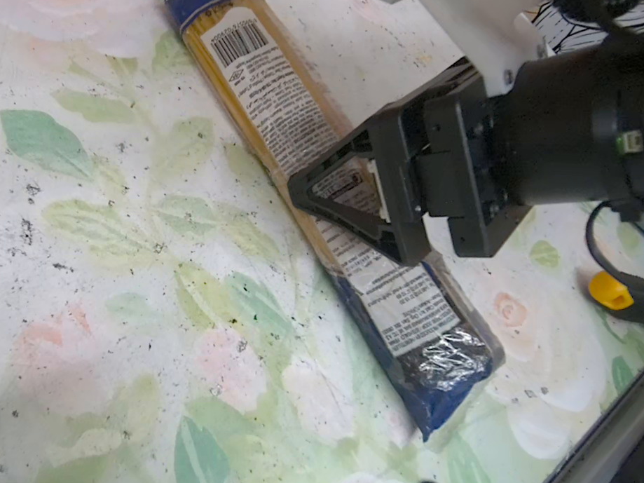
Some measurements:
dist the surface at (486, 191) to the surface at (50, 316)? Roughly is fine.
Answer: 0.19 m.
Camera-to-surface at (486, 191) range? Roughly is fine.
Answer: 0.22 m.
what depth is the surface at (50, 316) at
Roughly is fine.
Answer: 0.18 m.
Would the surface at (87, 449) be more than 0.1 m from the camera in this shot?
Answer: Yep.
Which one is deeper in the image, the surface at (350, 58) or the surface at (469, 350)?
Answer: The surface at (350, 58).
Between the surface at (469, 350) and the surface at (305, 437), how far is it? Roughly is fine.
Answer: 0.10 m.
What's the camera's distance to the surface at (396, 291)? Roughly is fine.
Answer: 0.28 m.
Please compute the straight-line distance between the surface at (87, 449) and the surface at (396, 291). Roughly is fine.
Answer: 0.18 m.
